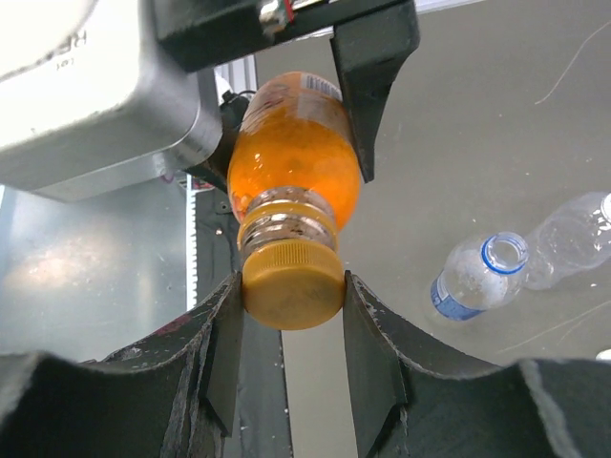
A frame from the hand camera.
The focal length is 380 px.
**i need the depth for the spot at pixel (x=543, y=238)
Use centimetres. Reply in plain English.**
Looking through the camera, the spot at pixel (x=543, y=238) is about 39.0 cm away.

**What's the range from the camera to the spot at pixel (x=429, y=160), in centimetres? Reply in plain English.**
Measured from the camera, the spot at pixel (x=429, y=160) is 55.9 cm away.

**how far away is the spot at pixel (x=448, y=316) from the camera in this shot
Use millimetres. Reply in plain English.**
Relative to the camera, the spot at pixel (x=448, y=316) sits at a depth of 402 mm.

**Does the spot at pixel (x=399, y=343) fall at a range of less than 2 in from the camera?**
No

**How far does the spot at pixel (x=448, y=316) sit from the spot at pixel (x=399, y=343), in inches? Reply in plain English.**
The spot at pixel (x=399, y=343) and the spot at pixel (x=448, y=316) sit about 13.9 in from each other.

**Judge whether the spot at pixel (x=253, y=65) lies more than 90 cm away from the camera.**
No

